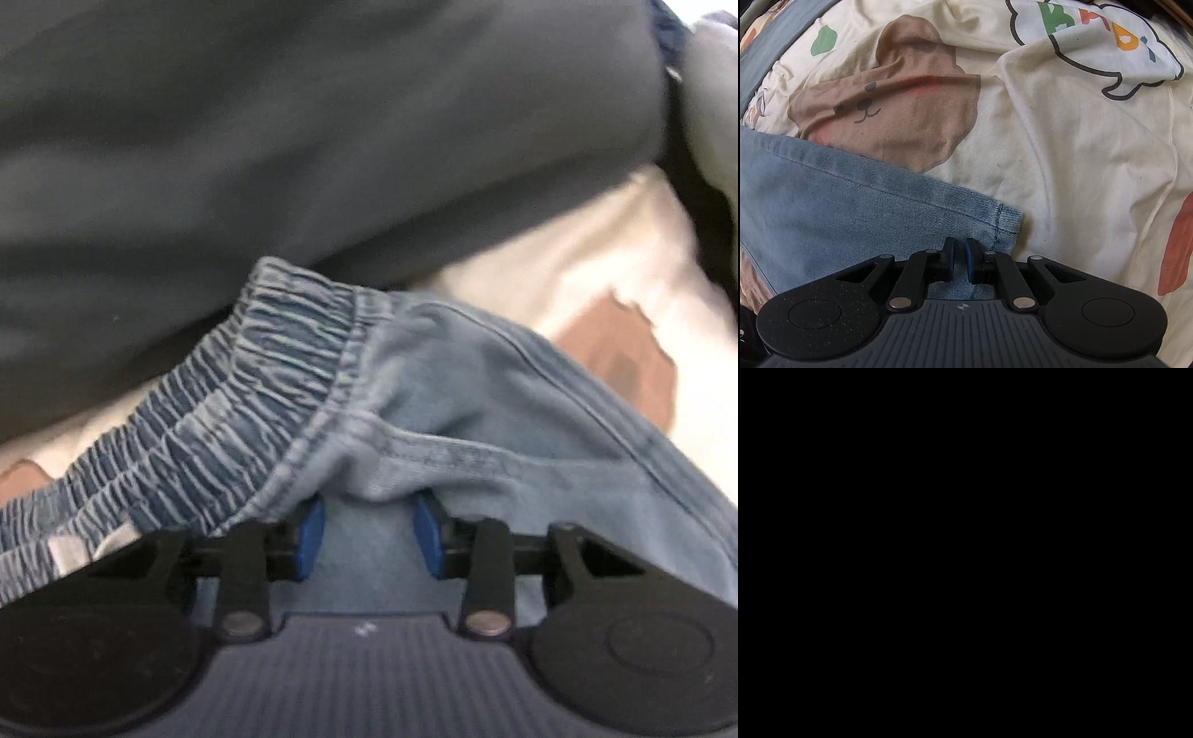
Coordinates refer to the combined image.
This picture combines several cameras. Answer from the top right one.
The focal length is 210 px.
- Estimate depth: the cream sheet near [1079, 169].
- 4.7 inches
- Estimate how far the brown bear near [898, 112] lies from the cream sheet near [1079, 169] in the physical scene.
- 5.5 inches
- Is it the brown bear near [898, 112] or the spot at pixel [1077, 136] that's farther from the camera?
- the brown bear near [898, 112]
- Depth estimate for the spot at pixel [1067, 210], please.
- 4.9 inches
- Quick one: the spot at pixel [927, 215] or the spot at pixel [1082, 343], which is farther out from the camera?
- the spot at pixel [927, 215]
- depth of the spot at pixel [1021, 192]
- 5.0 inches
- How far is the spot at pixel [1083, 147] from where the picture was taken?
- 4.7 inches
